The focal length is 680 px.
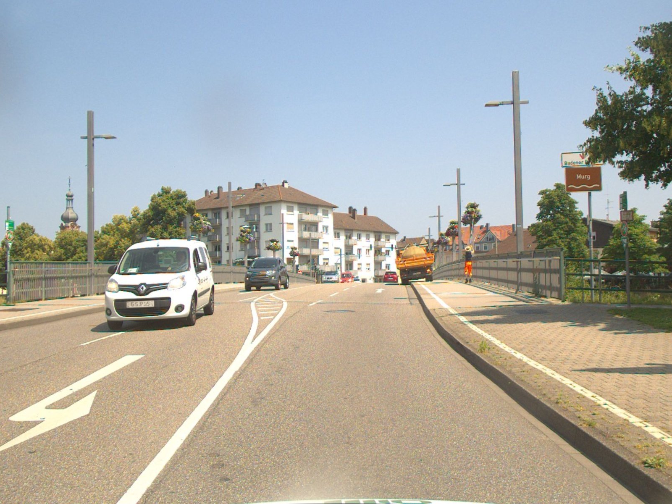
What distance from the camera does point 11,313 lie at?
17.9m

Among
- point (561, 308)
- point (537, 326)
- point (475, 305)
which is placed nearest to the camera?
point (537, 326)

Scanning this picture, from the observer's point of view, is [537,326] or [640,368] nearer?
[640,368]

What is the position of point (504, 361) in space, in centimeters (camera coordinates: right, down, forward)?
(211, 130, 847)

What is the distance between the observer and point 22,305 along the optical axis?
2077 centimetres

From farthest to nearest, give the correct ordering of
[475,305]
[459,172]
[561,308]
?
[459,172] → [475,305] → [561,308]

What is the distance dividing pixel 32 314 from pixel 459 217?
31617 mm

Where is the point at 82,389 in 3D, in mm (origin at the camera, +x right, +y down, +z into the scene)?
(-2762, 1432, 7435)

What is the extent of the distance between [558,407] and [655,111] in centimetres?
928

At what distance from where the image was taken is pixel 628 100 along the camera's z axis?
1362 cm

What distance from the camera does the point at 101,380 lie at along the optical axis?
7.80 m

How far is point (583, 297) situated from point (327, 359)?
9.61 m

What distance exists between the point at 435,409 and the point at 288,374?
2.38m

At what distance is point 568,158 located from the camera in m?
17.0

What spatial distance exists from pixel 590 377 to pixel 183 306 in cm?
891

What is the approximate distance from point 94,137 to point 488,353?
2209cm

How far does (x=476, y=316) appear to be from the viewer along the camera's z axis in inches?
538

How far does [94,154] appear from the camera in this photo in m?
27.1

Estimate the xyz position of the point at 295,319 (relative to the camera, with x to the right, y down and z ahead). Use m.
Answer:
(-0.89, 1.41, 14.97)

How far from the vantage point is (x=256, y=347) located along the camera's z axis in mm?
10472

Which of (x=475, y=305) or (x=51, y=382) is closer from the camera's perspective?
(x=51, y=382)

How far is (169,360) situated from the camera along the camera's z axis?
9.26 meters

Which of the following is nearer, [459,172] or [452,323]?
[452,323]
